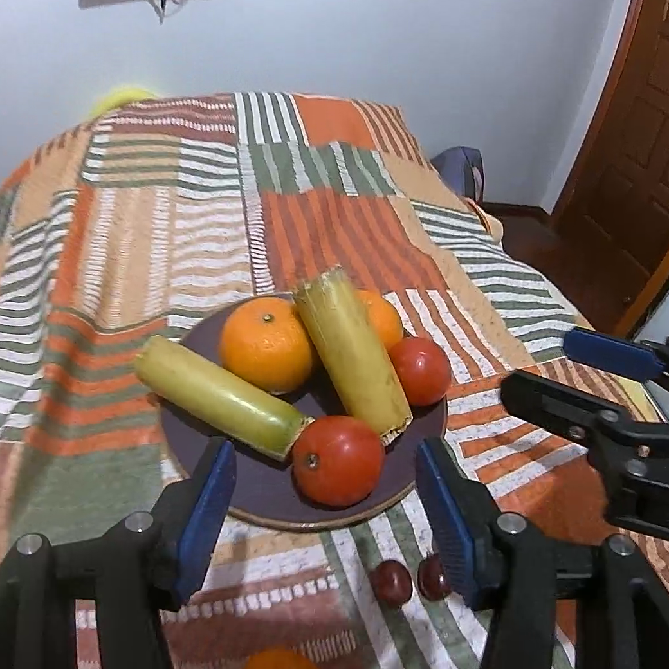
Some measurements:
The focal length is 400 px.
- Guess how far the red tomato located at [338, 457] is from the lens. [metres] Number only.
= 0.192
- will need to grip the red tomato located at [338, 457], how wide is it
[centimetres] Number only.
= 4.7
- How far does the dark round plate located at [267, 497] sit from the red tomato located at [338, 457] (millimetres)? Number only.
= 54
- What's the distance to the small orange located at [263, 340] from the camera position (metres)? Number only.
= 0.240
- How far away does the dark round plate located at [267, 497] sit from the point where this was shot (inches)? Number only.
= 8.3
